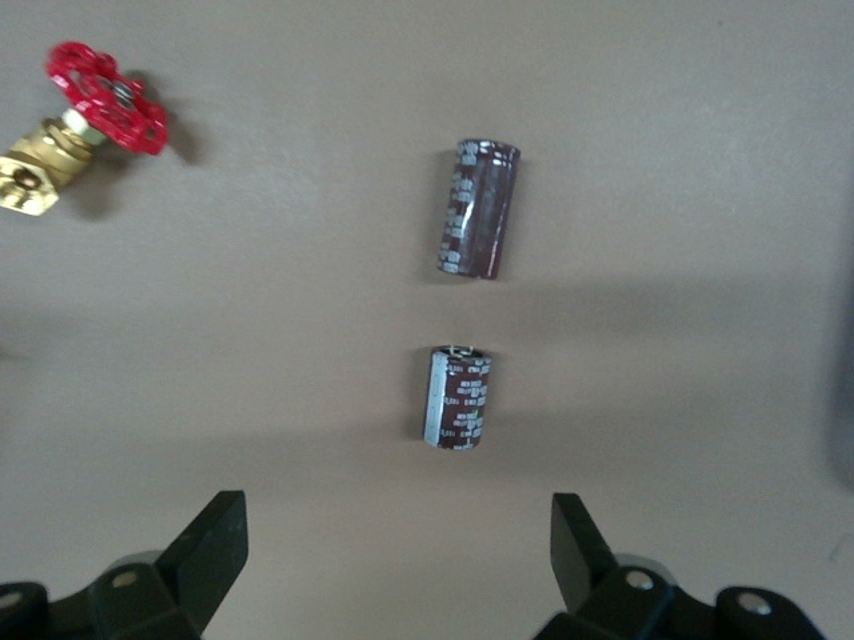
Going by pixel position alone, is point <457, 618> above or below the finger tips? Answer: below
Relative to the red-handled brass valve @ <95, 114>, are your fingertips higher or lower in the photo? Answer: lower
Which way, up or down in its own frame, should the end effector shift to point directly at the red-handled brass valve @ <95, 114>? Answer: up
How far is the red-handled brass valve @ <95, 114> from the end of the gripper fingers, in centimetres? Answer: 19.8
